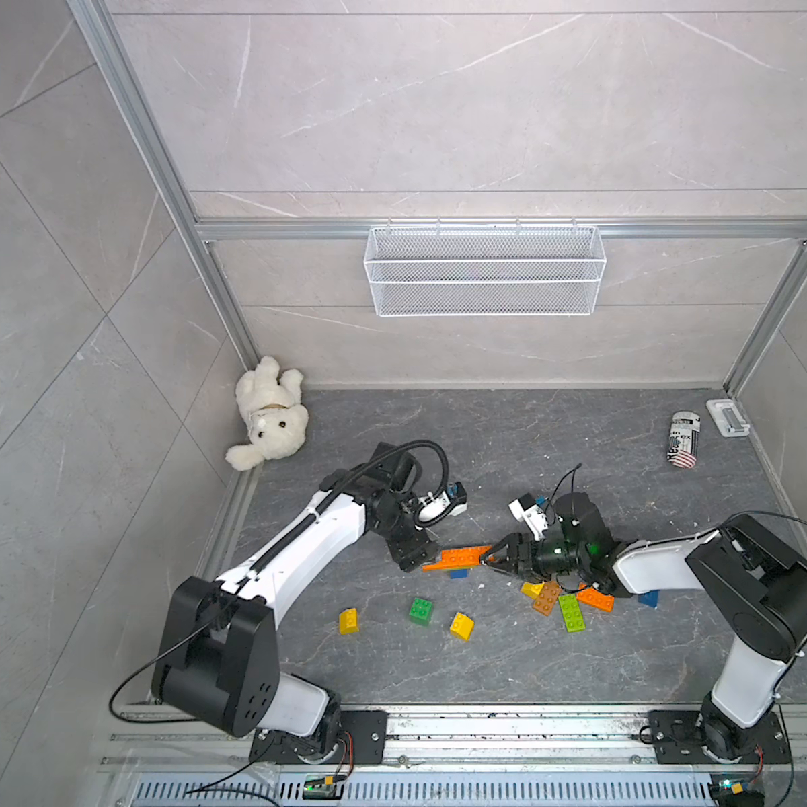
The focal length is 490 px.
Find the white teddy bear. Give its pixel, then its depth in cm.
(275, 415), 105.3 cm
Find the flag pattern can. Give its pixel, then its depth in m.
(684, 424), 1.111 m
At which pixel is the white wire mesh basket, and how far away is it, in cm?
(557, 277), 95.5 cm
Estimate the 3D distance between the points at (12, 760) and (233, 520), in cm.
48.3
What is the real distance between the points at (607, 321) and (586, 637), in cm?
67.2
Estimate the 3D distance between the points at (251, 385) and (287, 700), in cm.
75.8
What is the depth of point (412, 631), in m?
0.859
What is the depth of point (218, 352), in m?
1.072
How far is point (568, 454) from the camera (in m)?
1.107
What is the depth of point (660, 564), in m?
0.615
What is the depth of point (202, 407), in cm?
100.5
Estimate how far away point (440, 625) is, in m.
0.863
